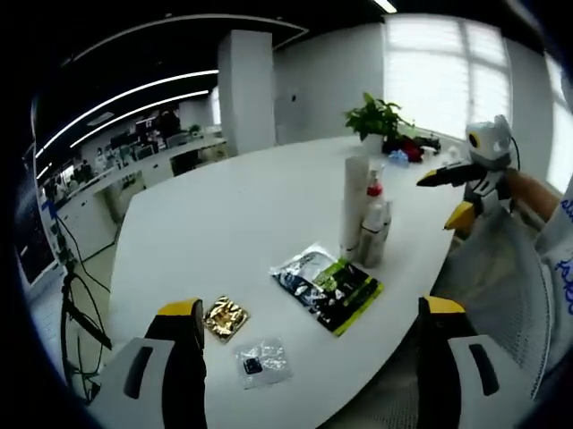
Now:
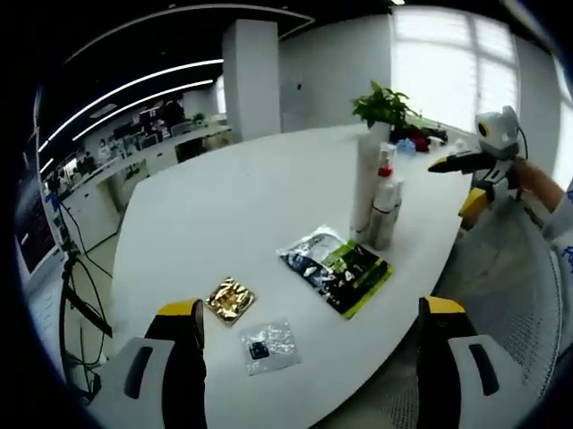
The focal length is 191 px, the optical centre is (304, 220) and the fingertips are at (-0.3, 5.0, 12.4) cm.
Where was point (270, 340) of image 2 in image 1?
[263, 357]
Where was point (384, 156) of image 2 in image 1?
[373, 176]
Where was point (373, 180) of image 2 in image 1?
[362, 201]
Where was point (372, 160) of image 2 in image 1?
[361, 180]
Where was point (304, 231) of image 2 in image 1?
[296, 250]
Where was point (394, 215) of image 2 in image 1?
[383, 234]
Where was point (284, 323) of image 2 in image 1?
[277, 339]
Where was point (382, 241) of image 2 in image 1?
[373, 259]
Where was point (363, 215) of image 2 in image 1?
[352, 234]
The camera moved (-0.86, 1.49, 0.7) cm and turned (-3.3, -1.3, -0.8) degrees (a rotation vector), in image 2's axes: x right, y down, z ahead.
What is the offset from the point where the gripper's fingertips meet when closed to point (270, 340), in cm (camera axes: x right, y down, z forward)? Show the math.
Match in image 1: (263, 357)
Lens distortion: too large to triangulate
Depth: about 19.5 cm
Right of the camera: about -4.1 cm
Down from the camera: about 14.6 cm
From the fingertips = (right, down, depth) - fingertips = (-4.1, 14.6, 19.5) - (-0.3, 5.0, 12.4) = (-3.8, 9.6, 7.1) cm
Between the fingers? no
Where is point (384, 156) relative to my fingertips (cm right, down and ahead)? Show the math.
Match in image 1: (373, 176)
Lens distortion: small
Corrected for the turn = (373, 176) rotated by (3.3, 1.3, 0.8) degrees = (380, 165)
Parallax in y = 165 - 156 = 9 px, too small to triangulate
Depth: about 26.9 cm
Right of the camera: about 12.6 cm
Down from the camera: about -10.0 cm
From the fingertips = (right, down, depth) - fingertips = (12.6, -10.0, 26.9) - (-0.3, 5.0, 12.4) = (12.9, -15.0, 14.5) cm
Between the fingers? no
